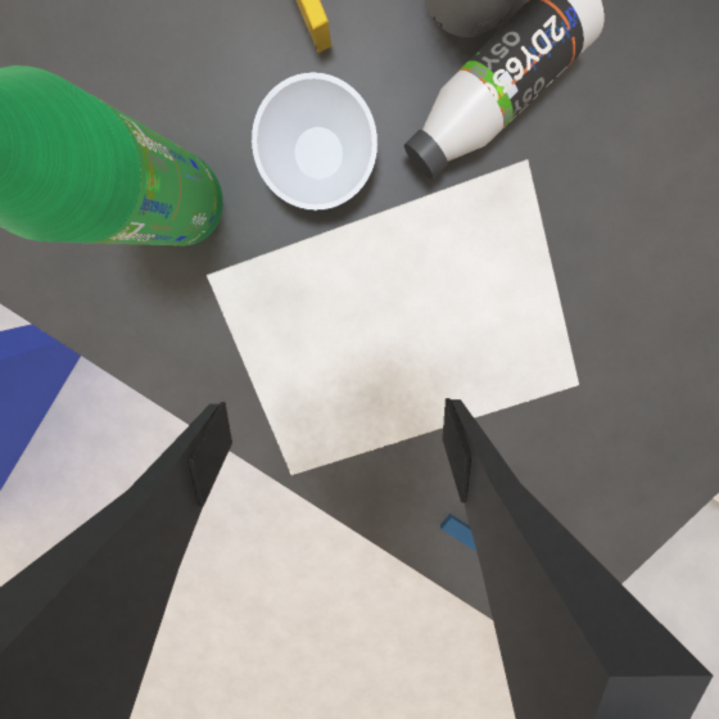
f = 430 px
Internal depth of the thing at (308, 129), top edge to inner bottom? Around 0.03 metres
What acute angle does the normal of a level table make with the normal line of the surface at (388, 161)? Around 0 deg
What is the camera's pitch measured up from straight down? Around 14 deg
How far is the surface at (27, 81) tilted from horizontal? Around 63 deg
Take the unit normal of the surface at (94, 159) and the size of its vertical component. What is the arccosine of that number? Around 63 deg
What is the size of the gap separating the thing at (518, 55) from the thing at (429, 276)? Around 0.01 metres
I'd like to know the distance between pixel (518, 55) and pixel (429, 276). Around 0.14 metres
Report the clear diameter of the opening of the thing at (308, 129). Around 0.08 metres
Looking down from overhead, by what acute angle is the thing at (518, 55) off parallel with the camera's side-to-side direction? Around 43 deg
